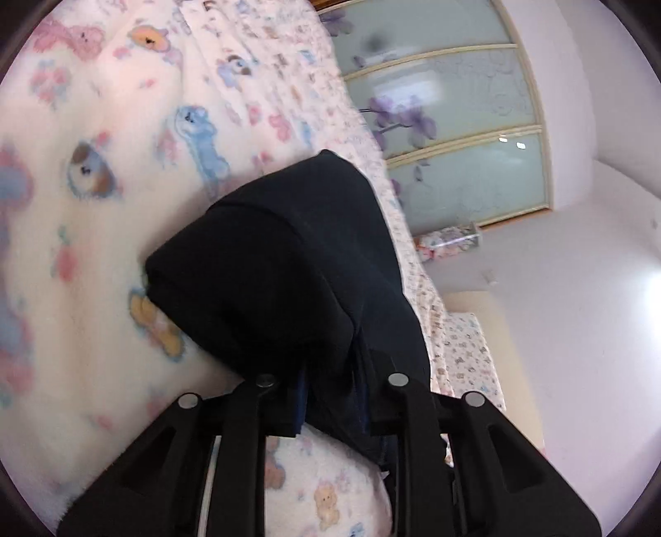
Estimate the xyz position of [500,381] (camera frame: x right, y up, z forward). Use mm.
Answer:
(901, -583, 1036)

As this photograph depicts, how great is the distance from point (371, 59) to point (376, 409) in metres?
2.32

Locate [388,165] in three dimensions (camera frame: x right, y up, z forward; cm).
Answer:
(50.5, 91.5, 203.9)

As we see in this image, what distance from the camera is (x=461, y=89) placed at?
151.7 cm

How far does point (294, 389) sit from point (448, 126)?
2.32m

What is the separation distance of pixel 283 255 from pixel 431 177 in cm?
228.5

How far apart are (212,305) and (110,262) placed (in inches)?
1.69

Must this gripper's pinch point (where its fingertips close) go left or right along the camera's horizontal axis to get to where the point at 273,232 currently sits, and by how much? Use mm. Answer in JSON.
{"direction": "left", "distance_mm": 24}

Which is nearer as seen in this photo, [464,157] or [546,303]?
[546,303]

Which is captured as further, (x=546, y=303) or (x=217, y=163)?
(x=546, y=303)

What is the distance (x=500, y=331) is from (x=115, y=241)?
1671 mm

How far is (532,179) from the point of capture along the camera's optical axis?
5.908 feet

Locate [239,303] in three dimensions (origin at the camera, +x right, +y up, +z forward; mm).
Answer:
(-35, -13, 95)

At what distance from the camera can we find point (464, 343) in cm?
112.0

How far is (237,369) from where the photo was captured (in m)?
0.10

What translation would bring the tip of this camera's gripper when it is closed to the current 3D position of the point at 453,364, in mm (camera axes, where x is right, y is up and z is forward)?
(575, -398, 900)

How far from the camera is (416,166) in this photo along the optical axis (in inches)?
78.62

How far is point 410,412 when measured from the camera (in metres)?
0.06

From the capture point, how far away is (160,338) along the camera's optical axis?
0.08 meters

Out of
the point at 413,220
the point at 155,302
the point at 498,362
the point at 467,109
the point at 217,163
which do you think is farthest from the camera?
the point at 413,220

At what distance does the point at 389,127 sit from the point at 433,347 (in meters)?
1.75

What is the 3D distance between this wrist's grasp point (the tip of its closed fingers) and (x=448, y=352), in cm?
116.9

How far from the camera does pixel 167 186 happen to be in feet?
0.29

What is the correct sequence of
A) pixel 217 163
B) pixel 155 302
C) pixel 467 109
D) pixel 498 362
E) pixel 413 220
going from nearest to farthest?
pixel 155 302
pixel 217 163
pixel 498 362
pixel 467 109
pixel 413 220

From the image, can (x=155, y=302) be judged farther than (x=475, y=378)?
No

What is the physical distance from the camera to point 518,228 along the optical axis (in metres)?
1.96

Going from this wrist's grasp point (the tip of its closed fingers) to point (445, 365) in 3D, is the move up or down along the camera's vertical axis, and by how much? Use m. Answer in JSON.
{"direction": "down", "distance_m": 0.399}
